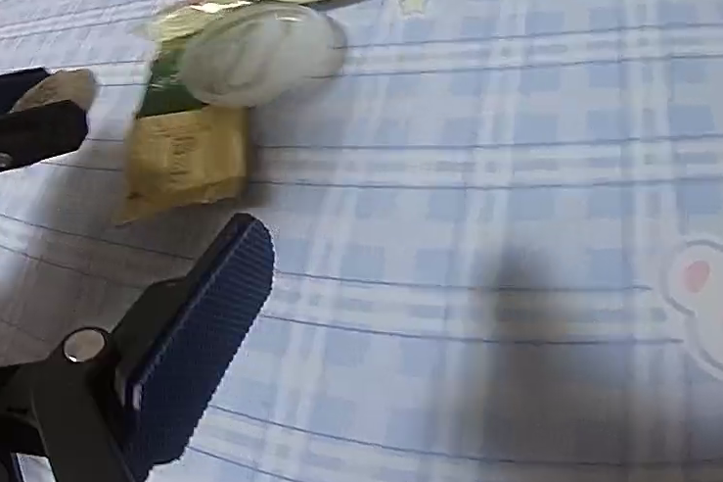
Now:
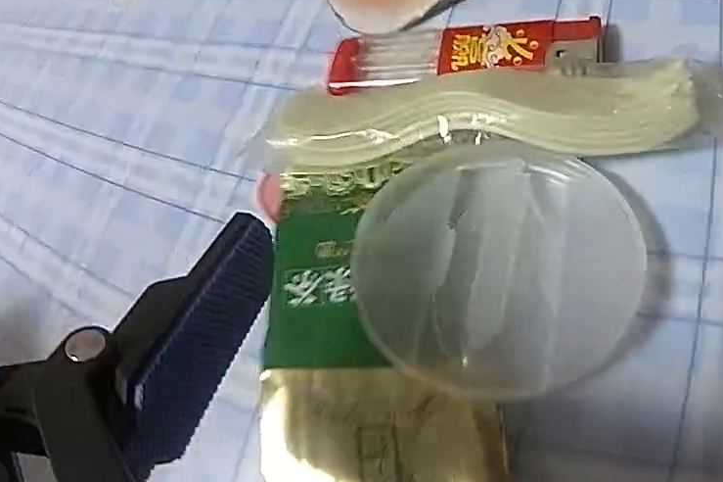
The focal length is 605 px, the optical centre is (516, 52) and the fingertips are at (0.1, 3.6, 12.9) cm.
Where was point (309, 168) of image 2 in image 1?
[171, 34]
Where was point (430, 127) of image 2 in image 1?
[234, 3]
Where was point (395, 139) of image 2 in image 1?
[216, 12]
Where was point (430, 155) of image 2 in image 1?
[233, 15]
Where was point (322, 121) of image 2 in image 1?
[181, 13]
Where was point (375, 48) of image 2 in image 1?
out of view
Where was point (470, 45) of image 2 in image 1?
out of view
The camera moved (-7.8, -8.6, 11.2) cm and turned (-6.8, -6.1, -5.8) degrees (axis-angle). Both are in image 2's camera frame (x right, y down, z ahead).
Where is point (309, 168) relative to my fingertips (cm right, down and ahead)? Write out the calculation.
Match in image 1: (171, 34)
Lens distortion: noticeable, but triangulation still works here
Corrected for the turn = (171, 34) rotated by (6.8, 6.1, 5.8) degrees = (255, -66)
Parallax in y = -66 − 168 = -234 px
Pixels from centre = -66 − 52 = -118 px
Depth = (focal length × move down − pixels from centre × move ahead) ÷ parallax = (605 × (-8.6) − (-118) × 11.2) ÷ (-234) = (-5203 − (-1321.6)) ÷ (-234) = -3881.4 ÷ (-234) = 16.6 cm
Right of the camera ≈ -6.0 cm
Down from the camera ≈ 3.4 cm
Offset = (right, down, depth) − fingertips = (-6.0, 3.4, 16.6) − (0.1, 3.6, 12.9) = (-6.1, -0.2, 3.7) cm
Between the fingers? no
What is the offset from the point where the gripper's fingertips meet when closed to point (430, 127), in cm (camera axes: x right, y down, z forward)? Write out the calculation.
Match in image 1: (234, 3)
Lens distortion: noticeable, but triangulation still works here
Corrected for the turn = (234, 3) rotated by (6.8, 6.1, 5.8) degrees = (314, -91)
Parallax in y = -91 − 127 = -218 px
Pixels from centre = -91 − 52 = -143 px
Depth = (focal length × move down − pixels from centre × move ahead) ÷ parallax = (605 × (-8.6) − (-143) × 11.2) ÷ (-218) = (-5203 − (-1601.6)) ÷ (-218) = -3601.4 ÷ (-218) = 16.5 cm
Right of the camera = (x − centre x) × depth ÷ focal length = (430 − 516) × 16.5 ÷ 605 = -2.3 cm
Down from the camera = (y − centre y) × depth ÷ focal length = (127 − 52) × 16.5 ÷ 605 = 2.0 cm
Offset = (right, down, depth) − fingertips = (-2.3, 2.0, 16.5) − (0.1, 3.6, 12.9) = (-2.4, -1.6, 3.6) cm
Between the fingers? no
